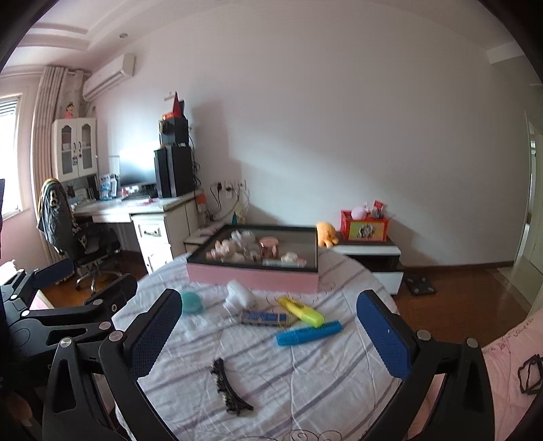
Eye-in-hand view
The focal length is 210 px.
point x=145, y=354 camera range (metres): 0.06
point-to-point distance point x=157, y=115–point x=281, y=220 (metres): 1.46
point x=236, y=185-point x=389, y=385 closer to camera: point x=389, y=385
